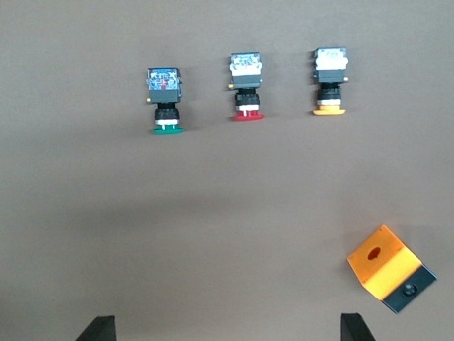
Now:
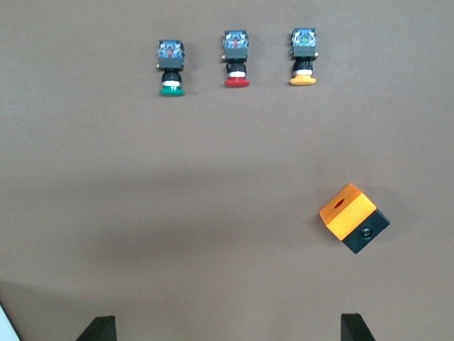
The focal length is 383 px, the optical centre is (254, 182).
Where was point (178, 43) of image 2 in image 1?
[173, 71]
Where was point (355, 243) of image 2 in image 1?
[396, 302]
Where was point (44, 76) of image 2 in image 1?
[6, 114]
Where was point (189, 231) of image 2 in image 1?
[196, 287]
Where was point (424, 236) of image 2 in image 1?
out of view
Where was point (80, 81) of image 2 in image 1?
[51, 119]
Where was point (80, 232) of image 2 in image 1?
[66, 294]
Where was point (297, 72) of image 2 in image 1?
[322, 102]
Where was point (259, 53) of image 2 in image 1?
[273, 77]
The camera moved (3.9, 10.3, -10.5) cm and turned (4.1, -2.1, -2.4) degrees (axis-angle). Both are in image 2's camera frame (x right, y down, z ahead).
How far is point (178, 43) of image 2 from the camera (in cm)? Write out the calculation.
Same point in image 1: (173, 71)
Lens distortion: small
With the camera's turn undone = (173, 71) rotated by (-4.1, 2.1, 2.4) degrees = (193, 98)
Disparity in y = 98 − 43 = 55 px
Pixels from centre = 98 − 182 = -84 px
Depth = (focal length × move down − pixels from centre × move ahead) / disparity = (383 × 10.3 − (-84) × (-10.5)) / 55 = (3944.9 − 882) / 55 = 3062.9 / 55 = 55.7 cm
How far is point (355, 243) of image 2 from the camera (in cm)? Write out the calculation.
Same point in image 1: (396, 302)
Lens distortion: small
With the camera's turn undone = (396, 302) rotated by (-4.1, 2.1, 2.4) degrees = (410, 341)
Disparity in y = 341 − 243 = 98 px
Pixels from centre = 341 − 182 = 159 px
Depth = (focal length × move down − pixels from centre × move ahead) / disparity = (383 × 10.3 − 159 × (-10.5)) / 98 = (3944.9 − (-1669.5)) / 98 = 5614.4 / 98 = 57.3 cm
